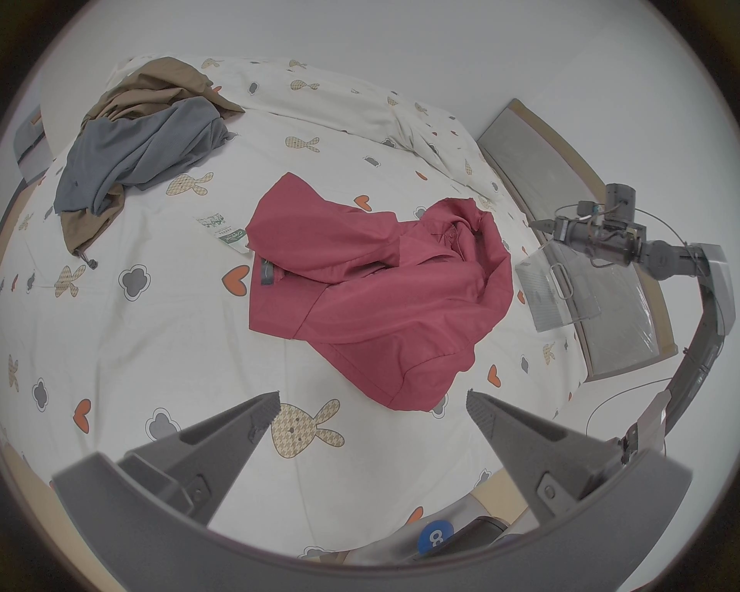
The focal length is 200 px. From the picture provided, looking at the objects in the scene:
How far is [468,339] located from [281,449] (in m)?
0.251

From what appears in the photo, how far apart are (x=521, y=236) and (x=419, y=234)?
61.6cm

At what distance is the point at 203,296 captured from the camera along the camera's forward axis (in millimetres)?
196

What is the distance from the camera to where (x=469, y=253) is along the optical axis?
357 millimetres

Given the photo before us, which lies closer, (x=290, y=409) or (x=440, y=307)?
(x=290, y=409)

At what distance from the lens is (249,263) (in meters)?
0.234

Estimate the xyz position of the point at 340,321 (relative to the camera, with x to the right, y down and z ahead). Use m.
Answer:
(-0.033, 0.027, 0.218)

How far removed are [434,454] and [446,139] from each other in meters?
0.953

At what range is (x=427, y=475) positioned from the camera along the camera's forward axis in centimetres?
21.0

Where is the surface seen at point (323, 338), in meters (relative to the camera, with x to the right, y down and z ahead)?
(-0.050, 0.046, 0.214)

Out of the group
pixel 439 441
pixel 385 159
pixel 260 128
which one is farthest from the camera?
pixel 385 159

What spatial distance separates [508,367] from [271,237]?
0.458m

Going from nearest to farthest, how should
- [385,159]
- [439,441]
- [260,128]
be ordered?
[439,441]
[260,128]
[385,159]

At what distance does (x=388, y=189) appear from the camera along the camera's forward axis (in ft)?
1.329

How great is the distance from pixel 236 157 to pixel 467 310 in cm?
47.4

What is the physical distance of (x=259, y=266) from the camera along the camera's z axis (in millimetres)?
227

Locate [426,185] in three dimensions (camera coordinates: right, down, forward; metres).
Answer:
(0.149, -0.294, 0.478)

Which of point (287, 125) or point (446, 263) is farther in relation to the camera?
point (287, 125)

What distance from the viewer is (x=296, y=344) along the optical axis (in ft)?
0.727

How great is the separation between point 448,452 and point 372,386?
165 millimetres

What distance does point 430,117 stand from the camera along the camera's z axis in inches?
28.50

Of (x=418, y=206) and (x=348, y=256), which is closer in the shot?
(x=348, y=256)

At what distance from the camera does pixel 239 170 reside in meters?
0.281
